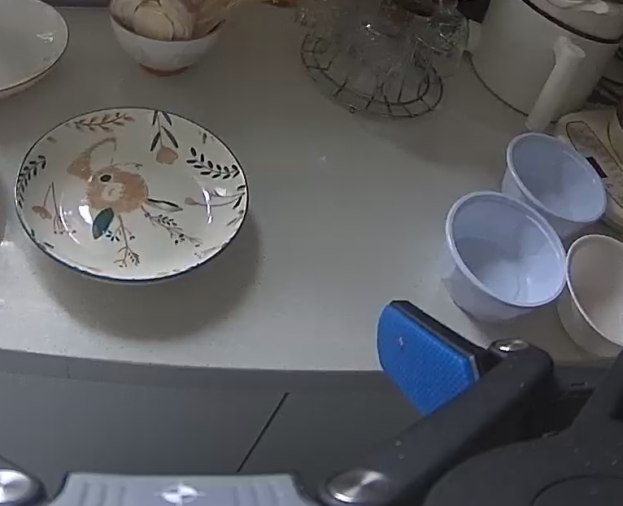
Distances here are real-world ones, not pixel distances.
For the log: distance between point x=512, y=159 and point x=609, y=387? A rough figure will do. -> My estimate is 53 centimeters.
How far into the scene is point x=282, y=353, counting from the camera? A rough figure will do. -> That's 45 centimeters.
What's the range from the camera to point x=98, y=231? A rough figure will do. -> It's 46 centimeters away.
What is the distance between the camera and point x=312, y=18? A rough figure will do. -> That's 60 centimeters.
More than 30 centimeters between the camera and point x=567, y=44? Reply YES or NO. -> YES
